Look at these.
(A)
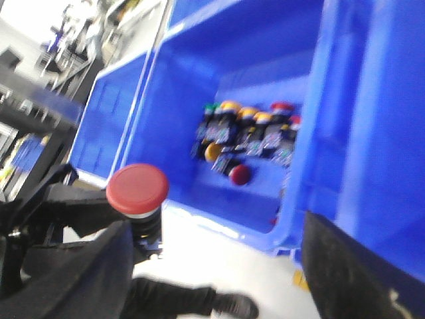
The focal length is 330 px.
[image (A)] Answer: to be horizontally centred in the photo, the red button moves right.
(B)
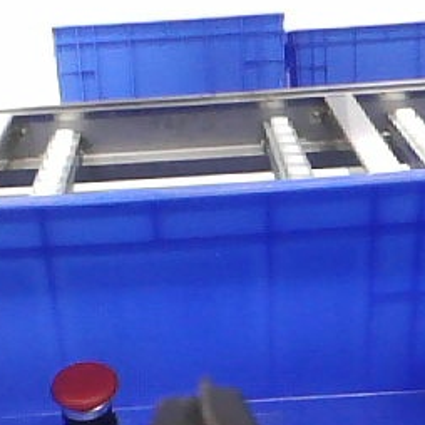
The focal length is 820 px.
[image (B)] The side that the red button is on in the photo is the left.
